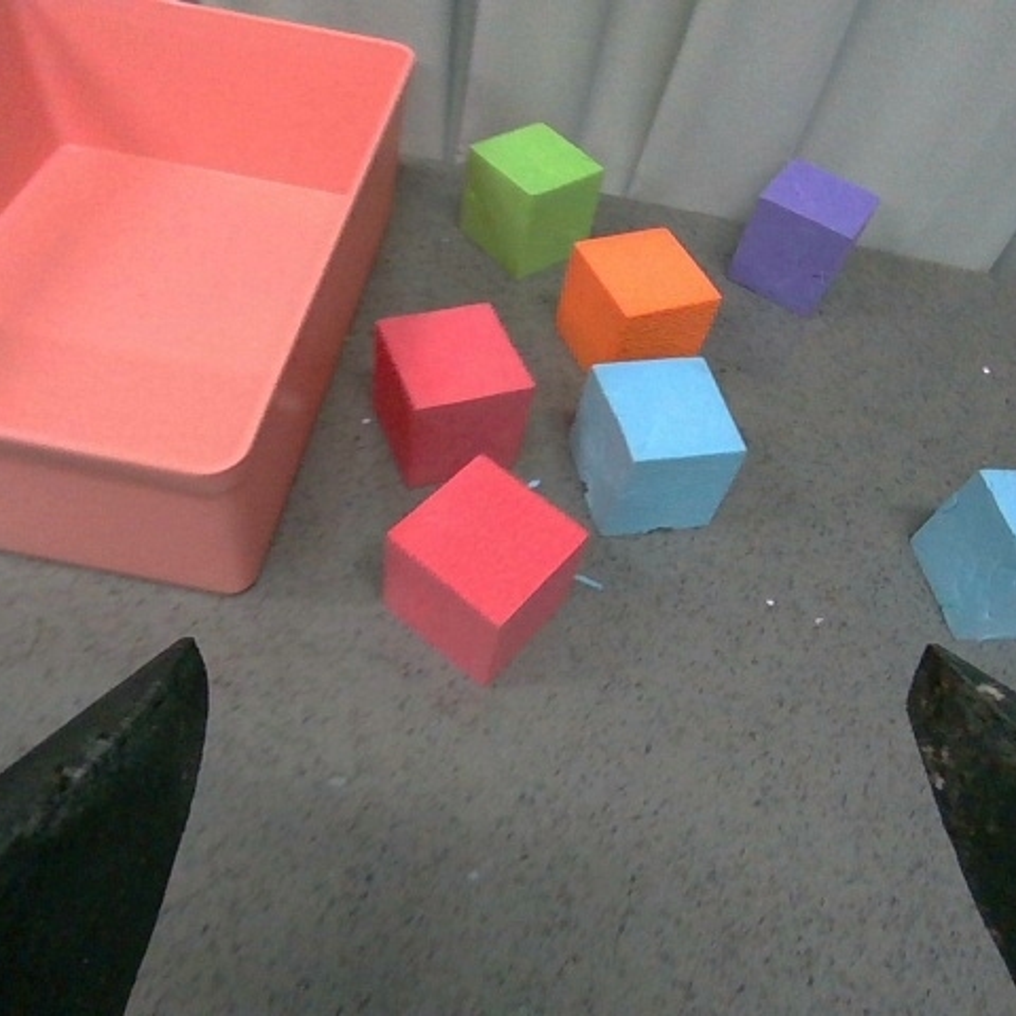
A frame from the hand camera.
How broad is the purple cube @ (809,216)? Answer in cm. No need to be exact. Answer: 6 centimetres
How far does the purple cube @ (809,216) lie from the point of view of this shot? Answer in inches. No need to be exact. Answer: 20 inches
